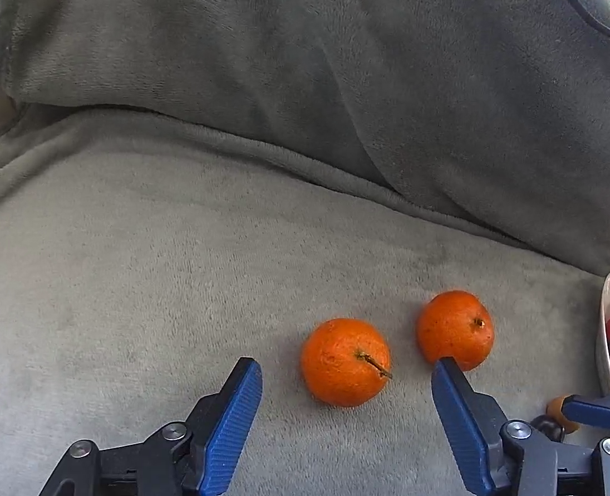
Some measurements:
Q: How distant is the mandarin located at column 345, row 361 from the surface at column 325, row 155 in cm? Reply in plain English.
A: It comes to 12.5cm.
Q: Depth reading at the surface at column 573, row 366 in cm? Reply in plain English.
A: Depth: 18.3cm.
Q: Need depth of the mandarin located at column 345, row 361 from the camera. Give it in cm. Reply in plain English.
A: The depth is 12.3cm.
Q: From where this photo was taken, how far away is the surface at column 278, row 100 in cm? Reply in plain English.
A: The camera is 16.7cm from the surface at column 278, row 100.
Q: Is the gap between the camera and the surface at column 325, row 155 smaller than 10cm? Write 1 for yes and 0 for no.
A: 0
